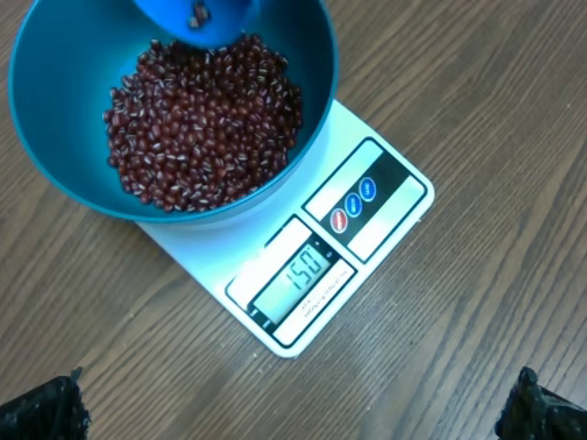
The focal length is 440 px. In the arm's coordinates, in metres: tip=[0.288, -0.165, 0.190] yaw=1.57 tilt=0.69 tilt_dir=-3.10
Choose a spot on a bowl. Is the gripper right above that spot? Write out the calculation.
Bowl: pixel (83, 40)
Going straight down, the gripper lands at: (310, 367)
Offset right in the image ≈ -0.133 m
Offset up in the image ≈ 0.188 m
Image right, in the arm's axes = (cos(yaw), sin(yaw)) = (cos(1.57), sin(1.57)) = (0.001, 1.000)
Image up, in the arm's axes = (-sin(yaw), cos(yaw)) = (-1.000, 0.001)
Move = offset right · image right + offset up · image up = -0.133 · (0.001, 1.000) + 0.188 · (-1.000, 0.001) = (-0.188, -0.133) m
New position = tip + move = (0.288, -0.165) + (-0.188, -0.133) = (0.100, -0.298) m
Length of the move = √((-0.188)² + (-0.133)²) = 0.230 m
Lined up (within 0.02 m)? 0.230 ≥ 0.02, so no
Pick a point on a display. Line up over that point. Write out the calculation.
Display: pixel (294, 279)
Going straight down, the gripper lands at: (310, 367)
Offset right in the image ≈ -0.010 m
Offset up in the image ≈ 0.055 m
Image right, in the arm's axes = (cos(yaw), sin(yaw)) = (cos(1.57), sin(1.57)) = (0.001, 1.000)
Image up, in the arm's axes = (-sin(yaw), cos(yaw)) = (-1.000, 0.001)
Move = offset right · image right + offset up · image up = -0.010 · (0.001, 1.000) + 0.055 · (-1.000, 0.001) = (-0.055, -0.010) m
New position = tip + move = (0.288, -0.165) + (-0.055, -0.010) = (0.233, -0.175) m
Length of the move = √((-0.055)² + (-0.010)²) = 0.056 m
Already lined up (within 0.02 m)? 0.056 ≥ 0.02, so no
